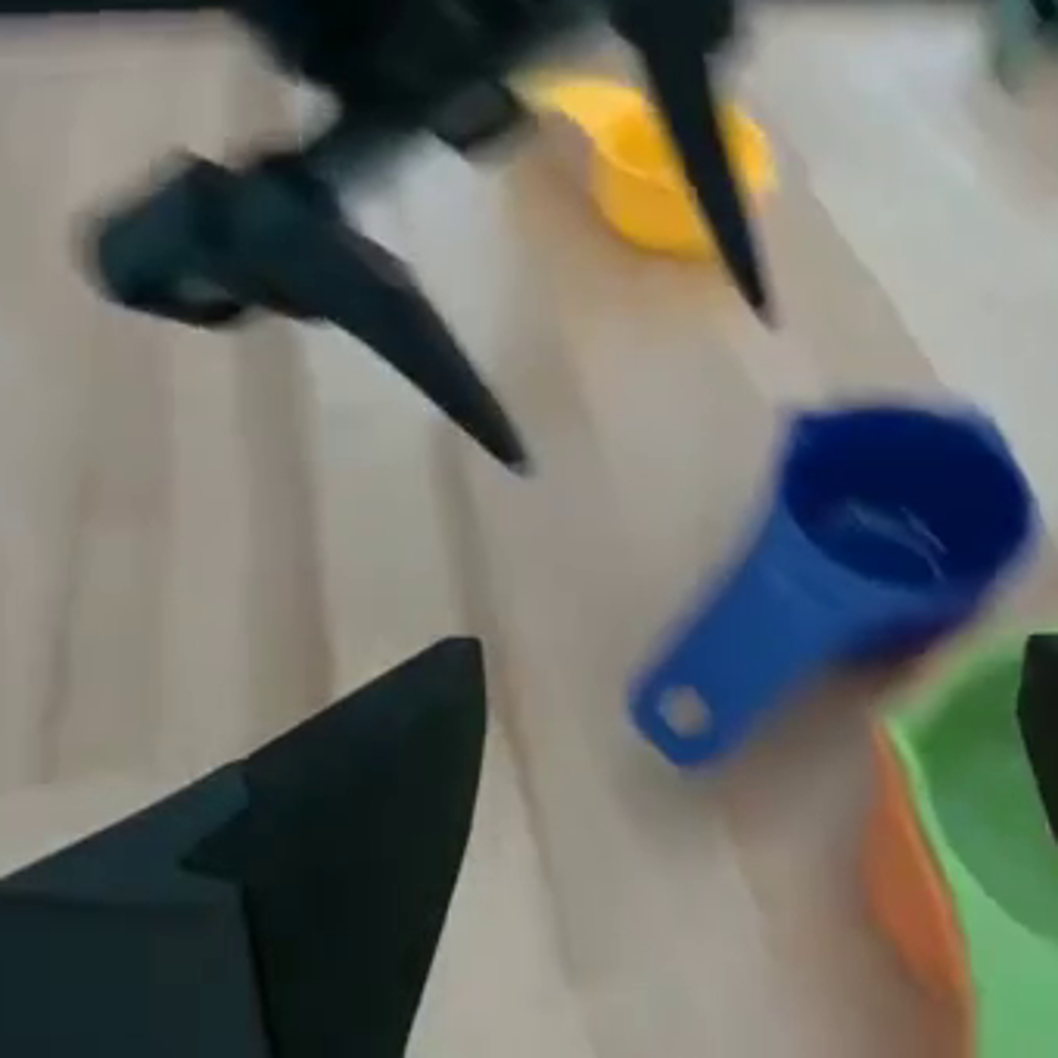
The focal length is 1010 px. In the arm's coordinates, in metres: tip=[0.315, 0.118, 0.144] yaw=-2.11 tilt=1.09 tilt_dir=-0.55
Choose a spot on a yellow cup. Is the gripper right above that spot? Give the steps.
Yellow cup: at (642, 197)
Going straight down, the gripper lands at: (676, 1044)
Gap right in the image ≈ -0.013 m
Gap up in the image ≈ 0.301 m
Image right, in the arm's axes = (cos(yaw), sin(yaw)) = (cos(-2.11), sin(-2.11)) = (-0.513, -0.858)
Image up, in the arm's axes = (-sin(yaw), cos(yaw)) = (0.858, -0.513)
Move = gap right × image right + gap up × image up = -0.013 × (-0.513, -0.858) + 0.301 × (0.858, -0.513) = (0.265, -0.143) m
Goal = tip + move = (0.315, 0.118) + (0.265, -0.143) = (0.580, -0.025) m
Distance to move = √(0.265² + (-0.143)²) = 0.301 m
Lined up (within 0.02 m)? 0.301 ≥ 0.02, so no
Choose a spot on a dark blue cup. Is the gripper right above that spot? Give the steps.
Dark blue cup: at (891, 533)
Going straight down, the gripper lands at: (676, 1044)
Gap right in the image ≈ 0.068 m
Gap up in the image ≈ 0.147 m
Image right, in the arm's axes = (cos(yaw), sin(yaw)) = (cos(-2.11), sin(-2.11)) = (-0.513, -0.858)
Image up, in the arm's axes = (-sin(yaw), cos(yaw)) = (0.858, -0.513)
Move = gap right × image right + gap up × image up = 0.068 × (-0.513, -0.858) + 0.147 × (0.858, -0.513) = (0.091, -0.134) m
Goal = tip + move = (0.315, 0.118) + (0.091, -0.134) = (0.406, -0.016) m
Distance to move = √(0.091² + (-0.134)²) = 0.162 m
Lined up (within 0.02 m)? 0.162 ≥ 0.02, so no
